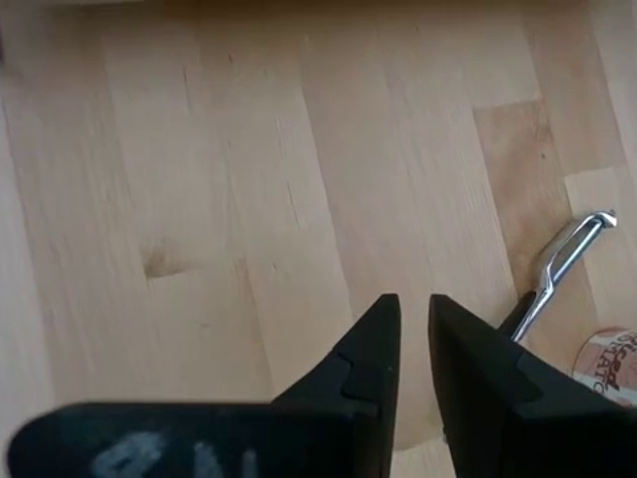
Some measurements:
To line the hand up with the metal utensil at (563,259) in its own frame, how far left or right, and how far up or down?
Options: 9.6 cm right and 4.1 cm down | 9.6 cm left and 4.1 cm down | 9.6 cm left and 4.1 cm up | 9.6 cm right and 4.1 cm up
9.6 cm right and 4.1 cm down
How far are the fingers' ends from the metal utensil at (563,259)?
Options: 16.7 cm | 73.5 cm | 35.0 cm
16.7 cm
